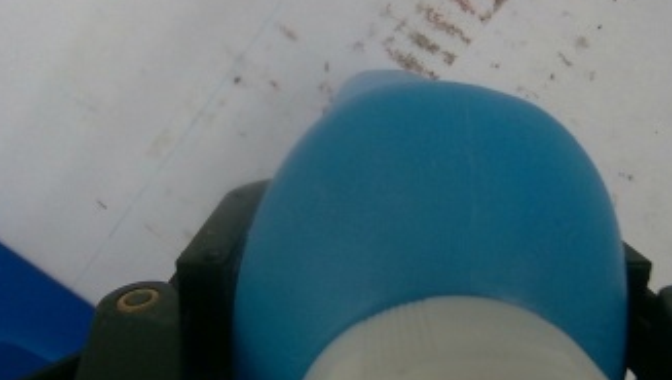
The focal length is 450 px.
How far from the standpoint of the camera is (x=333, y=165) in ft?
0.241

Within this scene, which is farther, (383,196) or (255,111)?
(255,111)

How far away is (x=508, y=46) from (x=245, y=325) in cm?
18.7

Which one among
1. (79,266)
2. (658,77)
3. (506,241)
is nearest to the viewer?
(506,241)

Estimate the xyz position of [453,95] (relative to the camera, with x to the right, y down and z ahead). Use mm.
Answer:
(21, -17, 78)

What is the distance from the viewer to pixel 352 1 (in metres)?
0.204

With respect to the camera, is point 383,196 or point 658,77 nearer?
point 383,196

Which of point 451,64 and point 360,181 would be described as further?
point 451,64

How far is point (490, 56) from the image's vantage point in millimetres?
208

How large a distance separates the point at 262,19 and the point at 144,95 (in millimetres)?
67

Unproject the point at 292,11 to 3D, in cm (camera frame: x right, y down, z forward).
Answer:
(-2.0, -8.2, 20.4)

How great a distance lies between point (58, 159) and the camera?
0.224 meters

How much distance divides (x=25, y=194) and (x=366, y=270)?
230 millimetres

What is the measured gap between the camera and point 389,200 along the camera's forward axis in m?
0.069

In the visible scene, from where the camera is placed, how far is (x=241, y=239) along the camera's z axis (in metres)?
0.086

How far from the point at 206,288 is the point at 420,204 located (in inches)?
1.54

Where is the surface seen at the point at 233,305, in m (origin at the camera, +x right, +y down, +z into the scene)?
(-0.018, 0.020, 0.078)

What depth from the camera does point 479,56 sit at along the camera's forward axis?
0.682 feet

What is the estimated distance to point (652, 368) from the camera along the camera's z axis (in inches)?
2.72

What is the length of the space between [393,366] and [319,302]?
0.77 inches

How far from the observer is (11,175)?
0.227 m

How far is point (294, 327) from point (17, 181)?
0.223 m

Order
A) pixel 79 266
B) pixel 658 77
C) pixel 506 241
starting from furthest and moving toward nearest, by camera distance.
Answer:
pixel 79 266 → pixel 658 77 → pixel 506 241
